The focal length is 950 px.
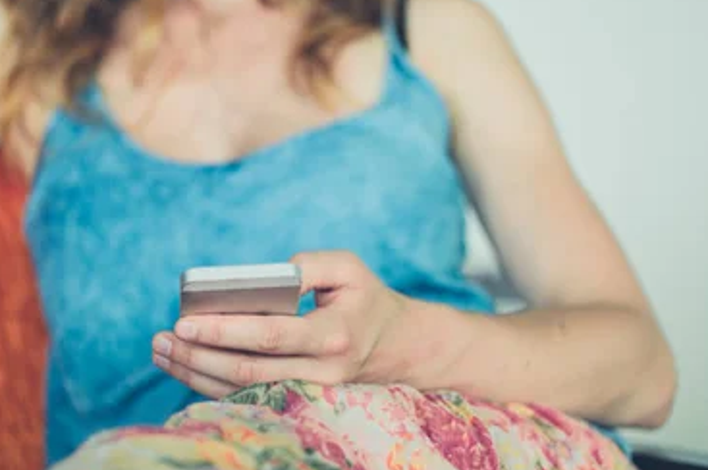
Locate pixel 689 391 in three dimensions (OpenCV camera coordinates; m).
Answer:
(0.47, 0.22, 1.39)

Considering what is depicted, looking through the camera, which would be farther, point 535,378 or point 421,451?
point 535,378

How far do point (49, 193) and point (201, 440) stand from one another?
1.75 ft

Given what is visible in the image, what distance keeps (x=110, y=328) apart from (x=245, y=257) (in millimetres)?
137

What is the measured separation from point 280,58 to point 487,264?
2.03ft

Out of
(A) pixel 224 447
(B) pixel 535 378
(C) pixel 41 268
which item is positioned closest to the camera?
(A) pixel 224 447

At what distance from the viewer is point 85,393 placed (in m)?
0.86

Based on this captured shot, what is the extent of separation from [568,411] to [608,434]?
68mm

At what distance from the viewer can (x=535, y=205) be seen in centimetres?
91

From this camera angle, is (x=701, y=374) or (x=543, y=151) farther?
(x=701, y=374)

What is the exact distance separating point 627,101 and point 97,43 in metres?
0.74

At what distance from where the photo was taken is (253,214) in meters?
0.85

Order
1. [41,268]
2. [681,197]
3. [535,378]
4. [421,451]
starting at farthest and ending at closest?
[681,197] > [41,268] > [535,378] > [421,451]

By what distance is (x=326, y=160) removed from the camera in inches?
34.4

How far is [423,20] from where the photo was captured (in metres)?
0.99

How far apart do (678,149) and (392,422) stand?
2.99 feet

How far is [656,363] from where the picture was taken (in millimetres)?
859

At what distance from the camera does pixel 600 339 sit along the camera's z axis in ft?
2.66

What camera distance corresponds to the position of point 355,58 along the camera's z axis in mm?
967

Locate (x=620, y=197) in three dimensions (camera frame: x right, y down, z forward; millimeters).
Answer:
(376, -54, 1375)

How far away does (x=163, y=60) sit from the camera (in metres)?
1.01

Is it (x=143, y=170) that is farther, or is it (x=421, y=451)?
(x=143, y=170)

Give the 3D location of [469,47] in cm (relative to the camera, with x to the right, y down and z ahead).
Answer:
(12, -19, 97)
